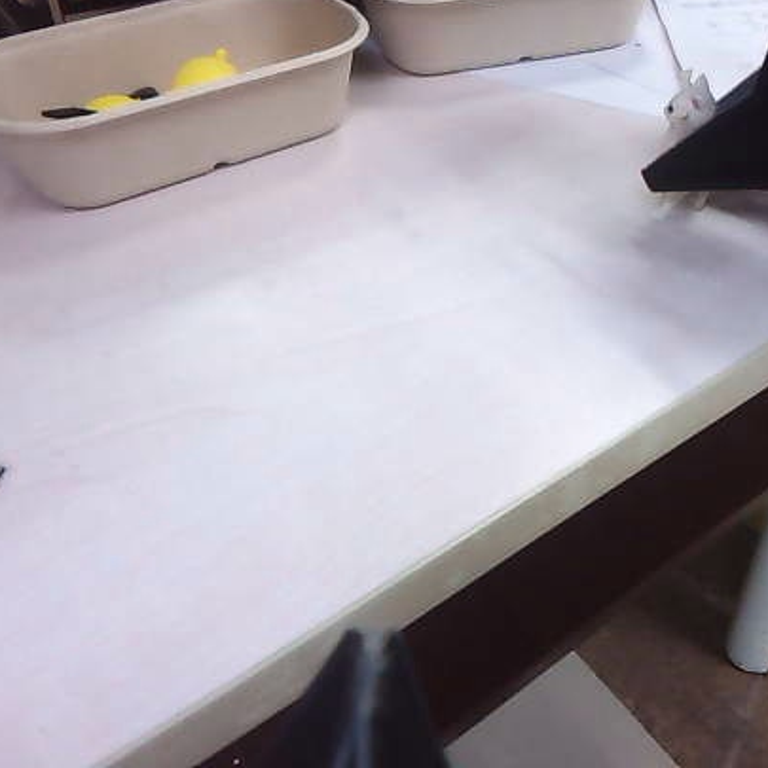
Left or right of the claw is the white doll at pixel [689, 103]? That's right.
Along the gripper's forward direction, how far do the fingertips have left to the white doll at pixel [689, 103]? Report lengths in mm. It's 280 millimetres.
